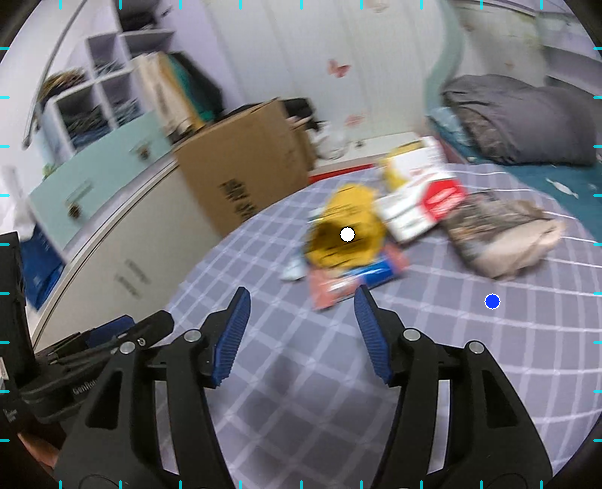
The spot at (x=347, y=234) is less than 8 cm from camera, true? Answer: no
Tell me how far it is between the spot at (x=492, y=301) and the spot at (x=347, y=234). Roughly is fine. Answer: 14 cm
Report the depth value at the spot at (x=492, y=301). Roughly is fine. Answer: 13 cm
